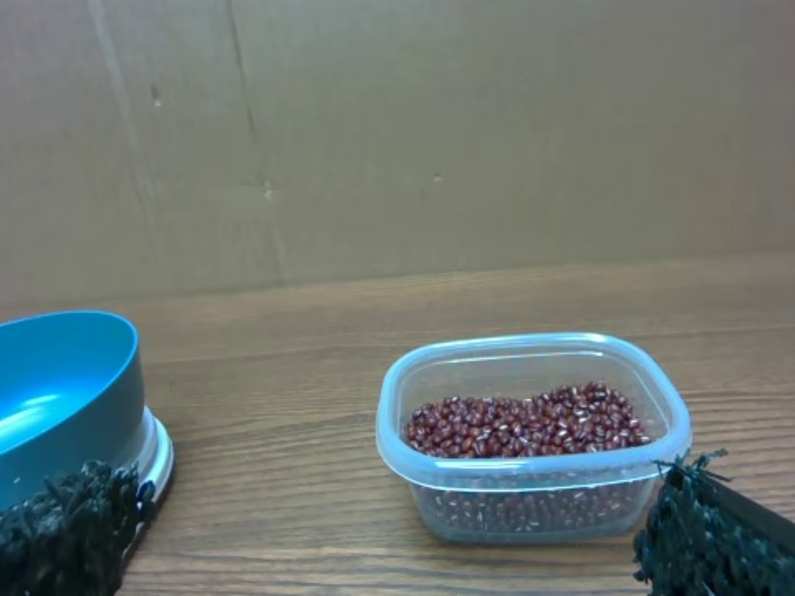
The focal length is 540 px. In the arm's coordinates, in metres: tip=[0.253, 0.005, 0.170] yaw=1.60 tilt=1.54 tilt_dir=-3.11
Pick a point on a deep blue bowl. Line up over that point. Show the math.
Deep blue bowl: at (9, 406)
Where the gripper would land: below the image
Error right in the image ≈ -0.287 m
Error up in the image ≈ 0.226 m
Image right, in the arm's axes = (cos(yaw), sin(yaw)) = (cos(1.60), sin(1.60)) = (-0.029, 1.000)
Image up, in the arm's axes = (-sin(yaw), cos(yaw)) = (-1.000, -0.029)
Move = error right × image right + error up × image up = -0.287 × (-0.029, 1.000) + 0.226 × (-1.000, -0.029) = (-0.218, -0.294) m
Goal = tip + move = (0.253, 0.005) + (-0.218, -0.294) = (0.035, -0.289) m
Length of the move = √((-0.218)² + (-0.294)²) = 0.366 m
Lined up before the move (within 0.02 m)? 0.366 ≥ 0.02, so no
